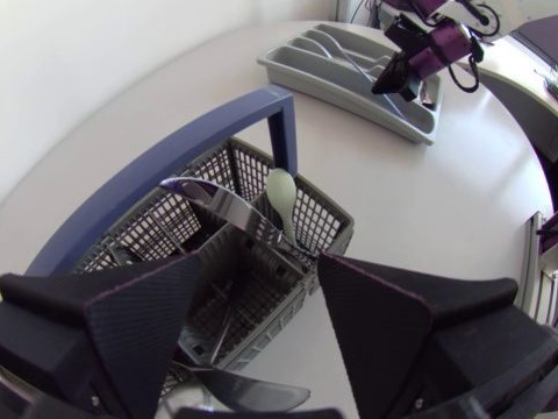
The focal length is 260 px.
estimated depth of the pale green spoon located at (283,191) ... 21.0 centimetres
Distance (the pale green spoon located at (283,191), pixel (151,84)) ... 49.9 centimetres
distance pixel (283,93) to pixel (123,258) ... 19.0 centimetres
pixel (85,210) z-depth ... 9.6 centimetres
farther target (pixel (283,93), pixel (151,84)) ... pixel (151,84)
